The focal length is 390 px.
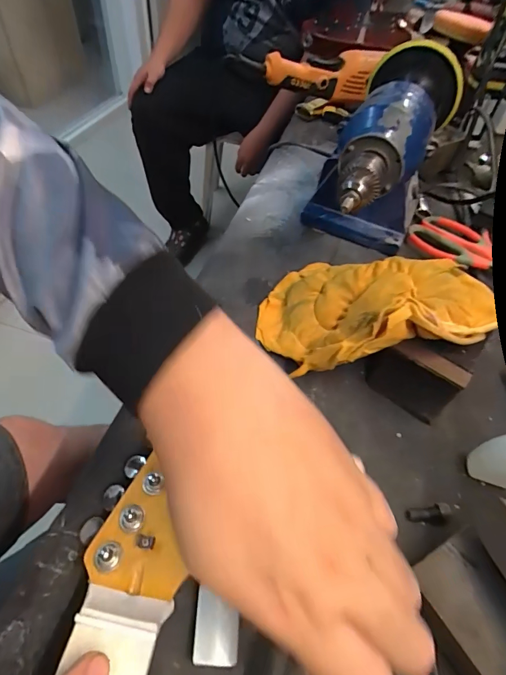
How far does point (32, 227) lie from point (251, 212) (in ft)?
1.197

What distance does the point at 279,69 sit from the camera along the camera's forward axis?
63.0 centimetres

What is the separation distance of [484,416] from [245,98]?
3.990 feet

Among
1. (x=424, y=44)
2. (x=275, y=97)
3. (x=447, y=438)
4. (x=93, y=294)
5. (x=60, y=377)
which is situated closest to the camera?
(x=93, y=294)

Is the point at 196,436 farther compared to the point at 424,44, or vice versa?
the point at 424,44

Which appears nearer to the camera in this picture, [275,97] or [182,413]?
[182,413]

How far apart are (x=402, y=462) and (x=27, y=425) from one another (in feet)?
1.836

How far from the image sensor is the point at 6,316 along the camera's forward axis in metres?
1.306

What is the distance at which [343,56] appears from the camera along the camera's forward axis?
26.68 inches

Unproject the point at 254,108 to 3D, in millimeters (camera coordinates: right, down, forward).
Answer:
(6, -736, 1243)

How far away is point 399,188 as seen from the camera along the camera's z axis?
0.446 meters

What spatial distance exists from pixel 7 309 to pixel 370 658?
4.841ft

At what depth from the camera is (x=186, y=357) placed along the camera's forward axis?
0.168 meters

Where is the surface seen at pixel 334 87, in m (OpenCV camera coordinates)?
(0.145, -0.445, 0.687)

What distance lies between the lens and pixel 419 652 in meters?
0.156

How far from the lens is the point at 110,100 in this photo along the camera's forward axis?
2290mm

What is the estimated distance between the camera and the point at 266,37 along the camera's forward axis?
1.234m

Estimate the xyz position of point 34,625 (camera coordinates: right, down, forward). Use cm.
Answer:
(-12.7, 16.7, 22.5)

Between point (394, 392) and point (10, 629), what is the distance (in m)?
0.308

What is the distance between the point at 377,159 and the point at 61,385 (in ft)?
4.312

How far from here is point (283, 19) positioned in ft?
3.978

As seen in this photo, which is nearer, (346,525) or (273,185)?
(346,525)

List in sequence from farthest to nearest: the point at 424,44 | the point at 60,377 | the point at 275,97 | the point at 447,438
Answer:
the point at 60,377 → the point at 275,97 → the point at 424,44 → the point at 447,438
